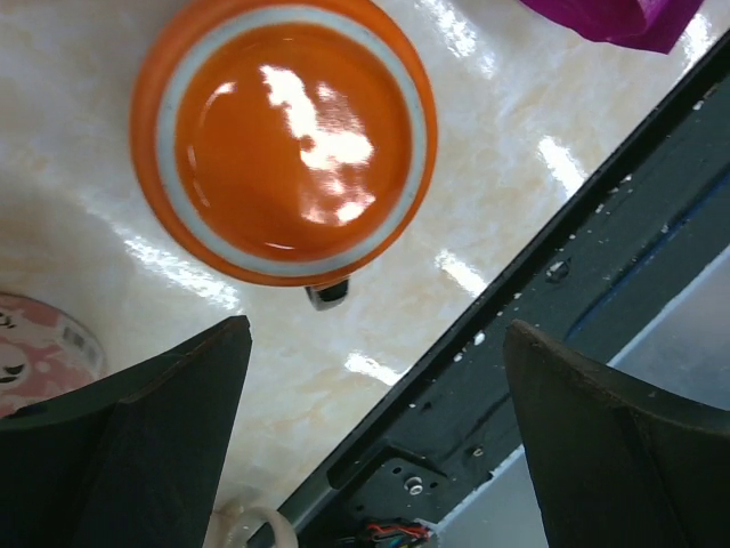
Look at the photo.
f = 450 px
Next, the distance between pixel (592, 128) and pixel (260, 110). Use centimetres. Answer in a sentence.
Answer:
They're about 20.3 cm apart.
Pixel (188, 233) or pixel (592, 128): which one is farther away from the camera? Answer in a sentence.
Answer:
I'd go with pixel (592, 128).
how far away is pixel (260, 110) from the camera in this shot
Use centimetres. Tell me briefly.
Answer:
Approximately 10.7 cm.
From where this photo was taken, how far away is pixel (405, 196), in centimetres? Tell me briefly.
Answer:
Maybe 13.0 cm.
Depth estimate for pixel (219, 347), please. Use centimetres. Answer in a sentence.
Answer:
I'd say 12.2 cm.
